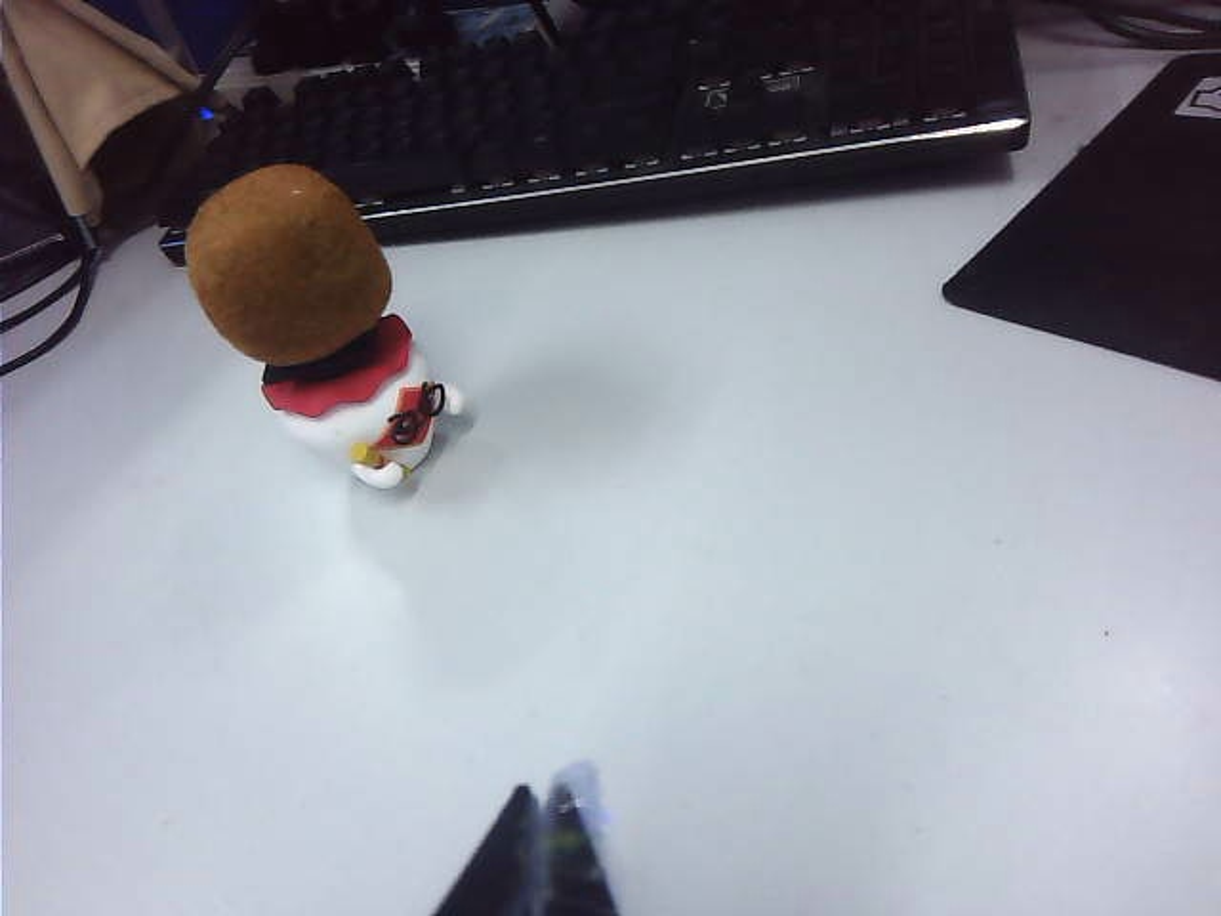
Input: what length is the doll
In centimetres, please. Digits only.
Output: 10.5
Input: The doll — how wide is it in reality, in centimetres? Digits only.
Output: 4.6
